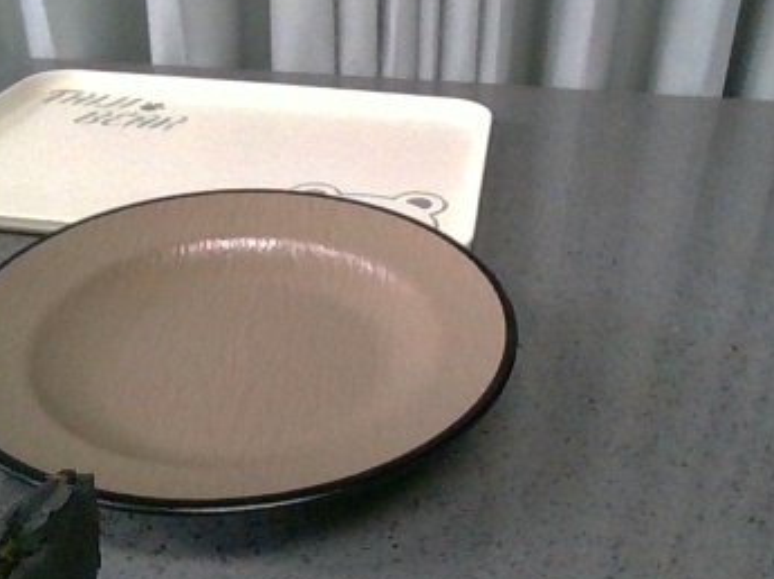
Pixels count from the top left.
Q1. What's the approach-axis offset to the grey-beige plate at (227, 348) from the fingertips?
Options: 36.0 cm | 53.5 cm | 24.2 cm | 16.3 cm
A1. 24.2 cm

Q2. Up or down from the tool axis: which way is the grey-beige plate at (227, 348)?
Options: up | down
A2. down

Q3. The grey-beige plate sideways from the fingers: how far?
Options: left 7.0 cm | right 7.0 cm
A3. left 7.0 cm

